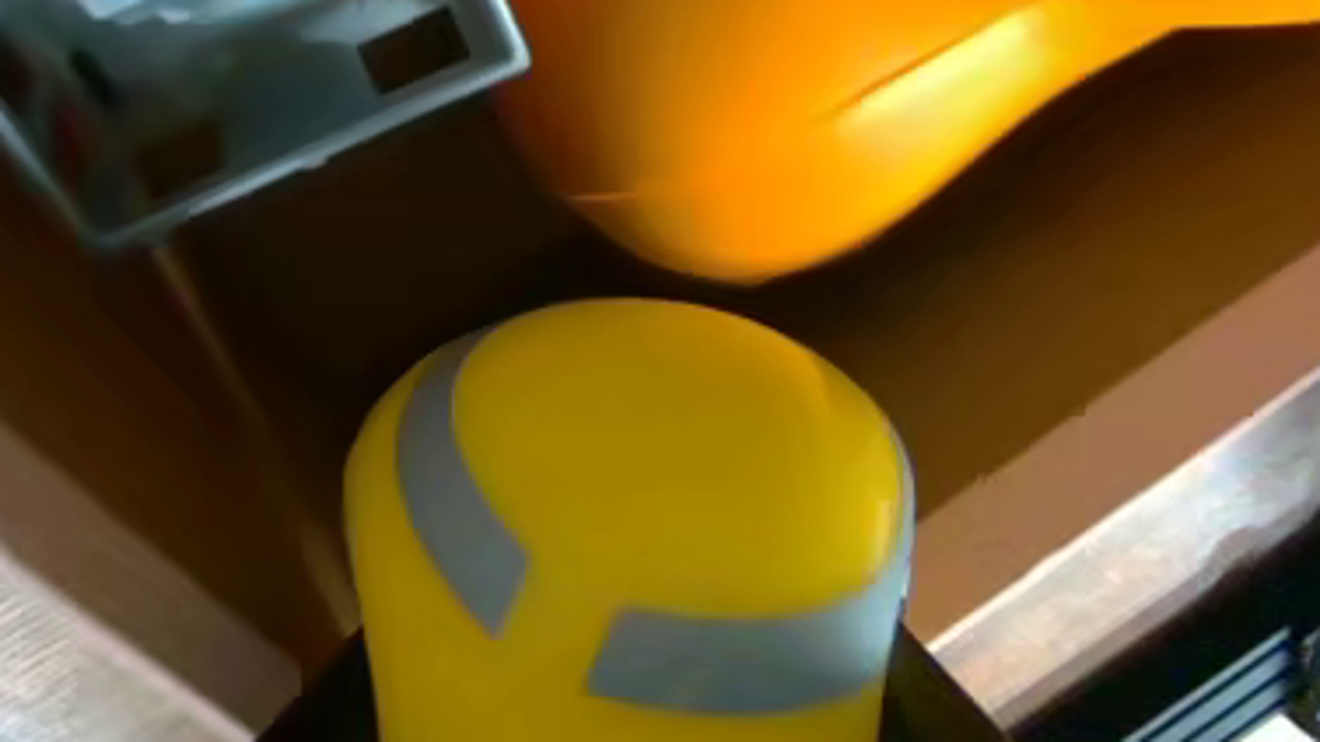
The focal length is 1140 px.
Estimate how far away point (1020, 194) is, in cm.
17.4
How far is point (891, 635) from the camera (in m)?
0.083
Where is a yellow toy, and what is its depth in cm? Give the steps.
Location: (631, 526)
Edges: (362, 596), (901, 596)
Apparent span = 901 − 362 = 539 px
Real span ≈ 3.9 cm
Distance = focal length × real span ÷ apparent span = 1140 × 3.9 ÷ 539 = 8.2 cm
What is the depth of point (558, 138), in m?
0.121
